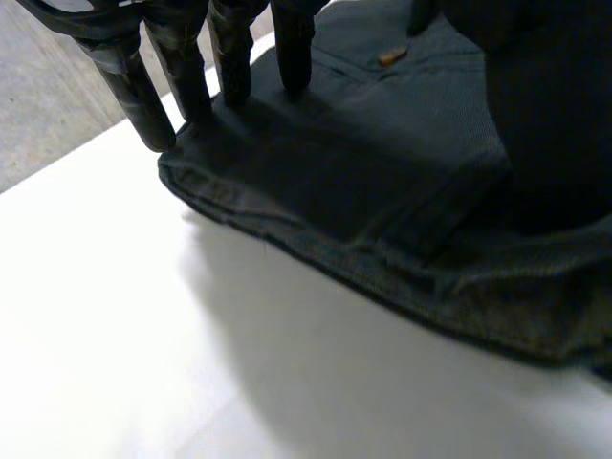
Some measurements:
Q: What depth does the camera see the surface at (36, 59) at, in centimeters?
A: ~48.2 cm
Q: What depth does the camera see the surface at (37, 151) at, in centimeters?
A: ~51.4 cm
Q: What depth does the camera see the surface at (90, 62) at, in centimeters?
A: ~51.6 cm
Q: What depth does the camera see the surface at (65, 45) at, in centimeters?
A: ~49.4 cm
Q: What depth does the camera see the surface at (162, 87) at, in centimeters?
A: ~57.6 cm
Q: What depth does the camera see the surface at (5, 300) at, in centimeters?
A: ~23.2 cm
